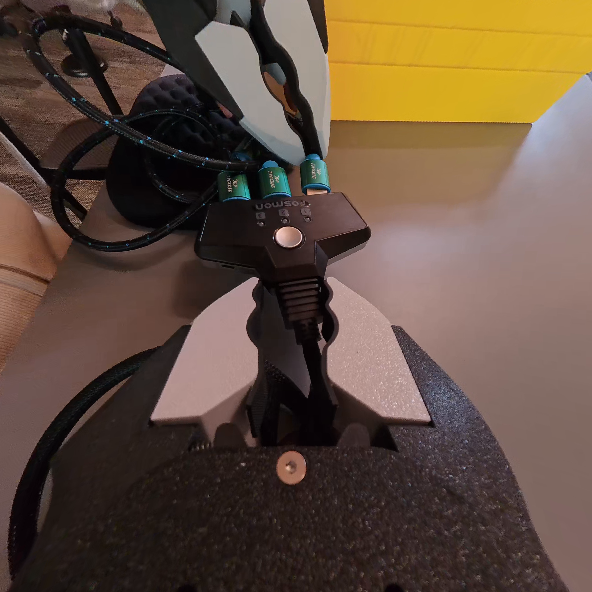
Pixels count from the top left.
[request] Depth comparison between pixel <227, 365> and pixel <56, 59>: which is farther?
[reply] pixel <56, 59>
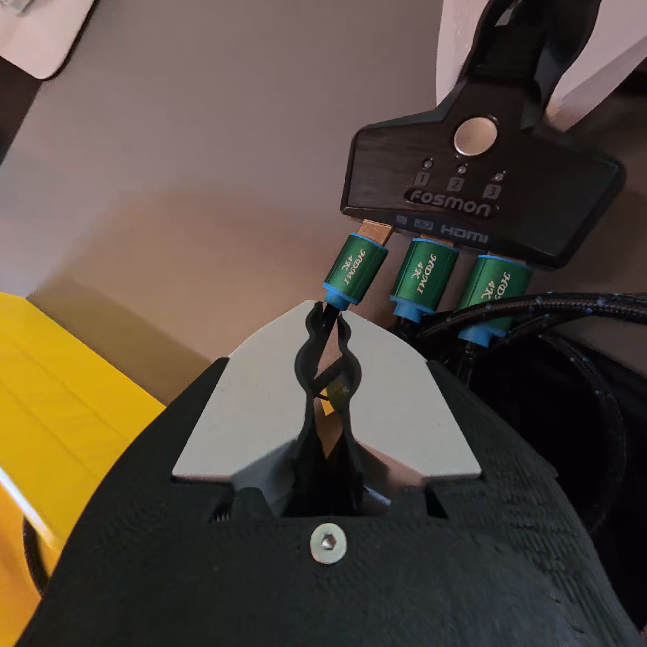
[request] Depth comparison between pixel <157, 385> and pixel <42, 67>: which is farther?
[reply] pixel <42, 67>
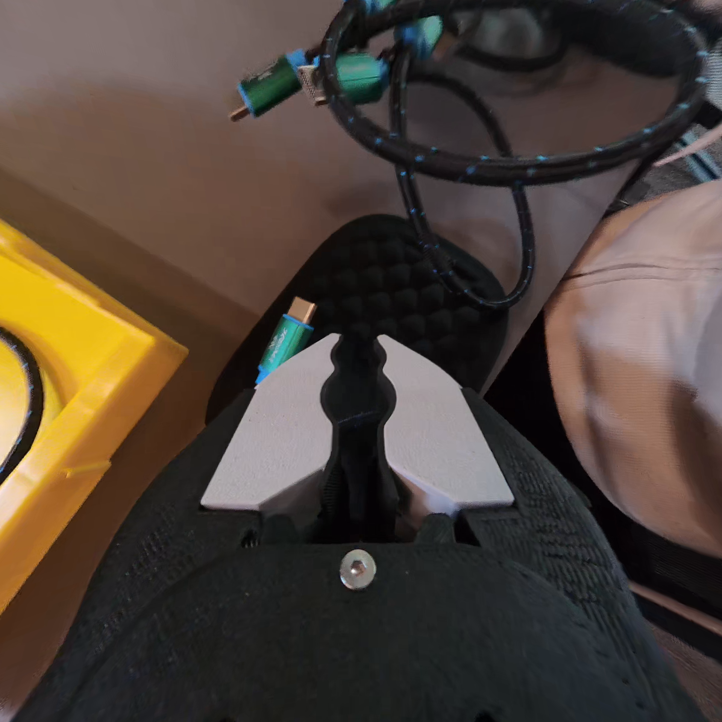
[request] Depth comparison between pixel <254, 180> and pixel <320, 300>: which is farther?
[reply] pixel <254, 180>
